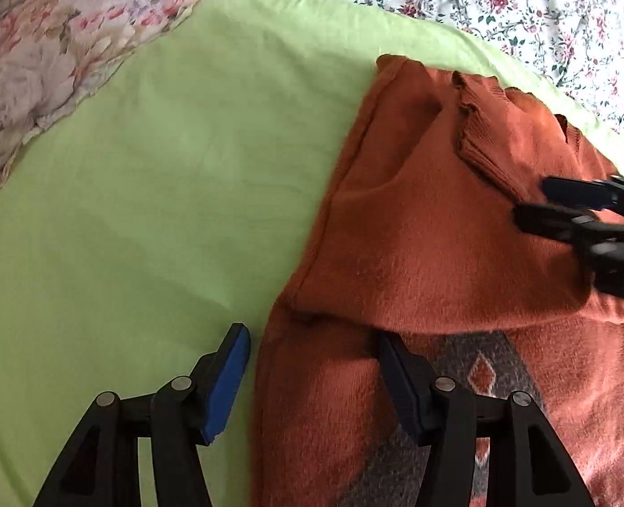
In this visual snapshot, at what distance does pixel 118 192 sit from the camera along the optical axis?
0.15m

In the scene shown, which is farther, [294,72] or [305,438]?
[294,72]

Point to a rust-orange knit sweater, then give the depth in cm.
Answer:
(431, 235), 11.1 cm

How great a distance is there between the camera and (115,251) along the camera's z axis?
0.421ft

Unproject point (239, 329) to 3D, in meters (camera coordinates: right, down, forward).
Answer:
(-0.029, 0.030, 0.105)

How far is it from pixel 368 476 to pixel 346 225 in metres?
0.11

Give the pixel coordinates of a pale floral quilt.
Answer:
(19,74)

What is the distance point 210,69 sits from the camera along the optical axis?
20.1cm

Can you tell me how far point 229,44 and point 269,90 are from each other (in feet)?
0.33

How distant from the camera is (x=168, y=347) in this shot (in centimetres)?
11.0

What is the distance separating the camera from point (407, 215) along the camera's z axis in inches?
4.42

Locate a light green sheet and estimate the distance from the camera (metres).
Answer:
(148,190), 0.149 metres

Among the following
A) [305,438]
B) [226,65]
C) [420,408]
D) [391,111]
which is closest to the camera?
[420,408]

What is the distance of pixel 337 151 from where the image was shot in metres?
0.17

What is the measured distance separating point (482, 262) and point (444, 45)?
0.945 ft

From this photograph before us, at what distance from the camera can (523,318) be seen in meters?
0.10

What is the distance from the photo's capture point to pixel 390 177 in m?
0.13

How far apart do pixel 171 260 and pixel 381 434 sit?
12.7 cm

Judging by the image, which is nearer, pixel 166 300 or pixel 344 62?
pixel 166 300

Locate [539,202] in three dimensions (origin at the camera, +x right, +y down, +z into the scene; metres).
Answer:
(0.143, -0.033, 0.129)
